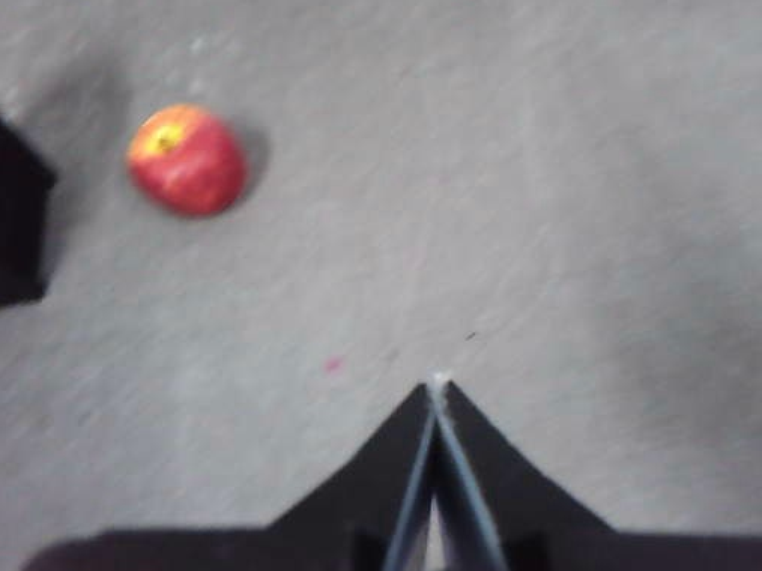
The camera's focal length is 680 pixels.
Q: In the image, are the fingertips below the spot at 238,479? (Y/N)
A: N.
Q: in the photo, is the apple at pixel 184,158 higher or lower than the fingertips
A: In the photo, the apple at pixel 184,158 appears higher than the fingertips.
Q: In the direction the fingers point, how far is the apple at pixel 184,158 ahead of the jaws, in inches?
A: 12.7 inches or so.
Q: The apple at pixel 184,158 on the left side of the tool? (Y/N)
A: Y.
